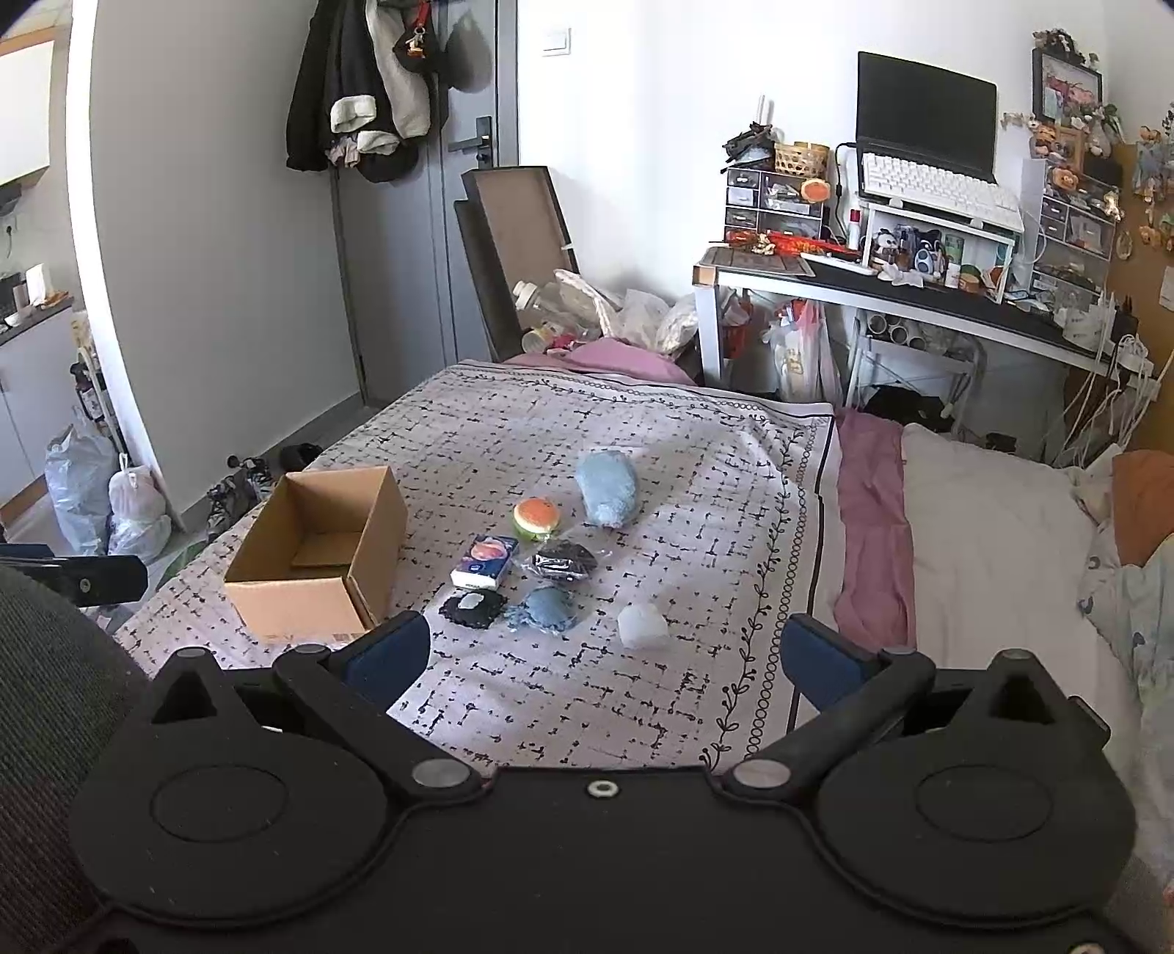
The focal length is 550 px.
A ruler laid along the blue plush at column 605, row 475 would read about 3.6 in.
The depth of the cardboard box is 25.5 in.
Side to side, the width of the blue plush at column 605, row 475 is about 2.5 in.
